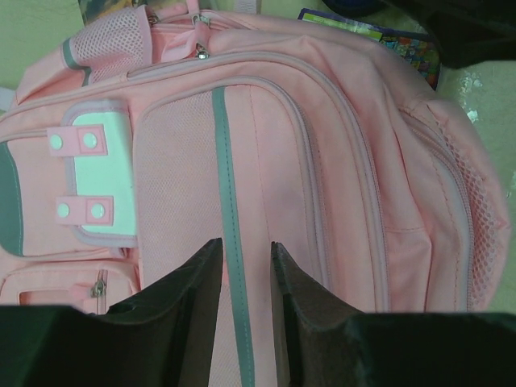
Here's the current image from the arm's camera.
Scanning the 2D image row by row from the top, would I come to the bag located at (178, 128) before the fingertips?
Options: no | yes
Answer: yes
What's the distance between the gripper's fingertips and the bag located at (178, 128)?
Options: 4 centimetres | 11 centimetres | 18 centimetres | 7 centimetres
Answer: 11 centimetres
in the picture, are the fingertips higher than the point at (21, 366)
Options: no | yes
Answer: yes
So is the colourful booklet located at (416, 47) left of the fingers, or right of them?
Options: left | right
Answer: right
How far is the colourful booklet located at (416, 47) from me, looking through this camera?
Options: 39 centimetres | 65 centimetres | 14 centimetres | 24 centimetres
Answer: 24 centimetres
